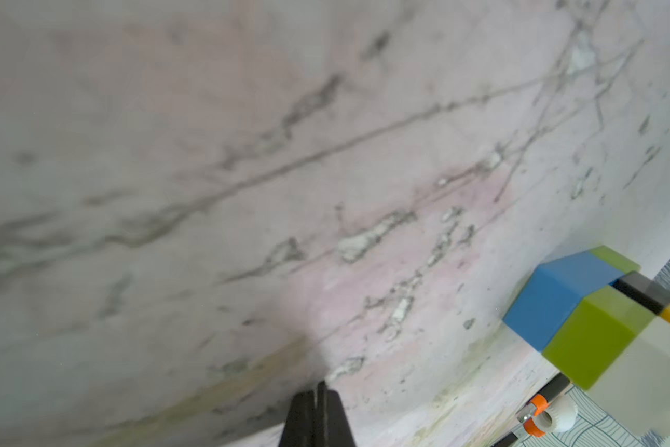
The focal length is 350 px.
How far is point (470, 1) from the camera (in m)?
0.057
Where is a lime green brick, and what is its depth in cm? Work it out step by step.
Pixel: (606, 320)
Opposite edges: (563, 372), (628, 297)
Span in the image = √((628 − 563)² + (372 − 297)²) = 99 px
Actual span ≈ 3.9 cm
Depth = focal length × actual span ÷ span in the image = 350 × 3.9 ÷ 99 = 13.8 cm
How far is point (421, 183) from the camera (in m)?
0.075
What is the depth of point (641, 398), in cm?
12.6
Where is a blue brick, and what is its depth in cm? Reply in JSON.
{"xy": [572, 276], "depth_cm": 15.2}
